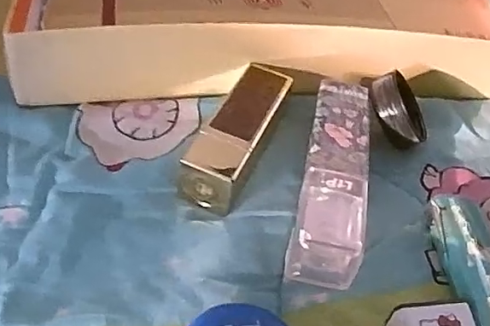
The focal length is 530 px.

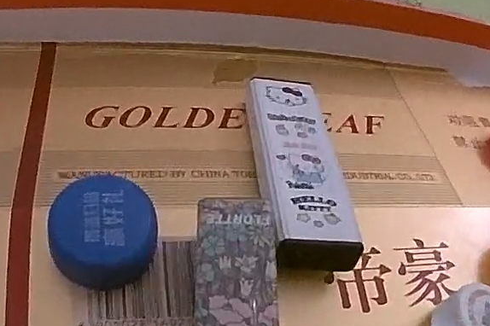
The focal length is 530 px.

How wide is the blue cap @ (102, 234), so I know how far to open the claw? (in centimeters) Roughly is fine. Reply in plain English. The span of the blue cap @ (102, 234) from edge to edge is 3 centimetres.
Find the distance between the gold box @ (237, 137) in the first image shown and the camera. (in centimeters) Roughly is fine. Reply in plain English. The gold box @ (237, 137) in the first image shown lies at roughly 17 centimetres from the camera.
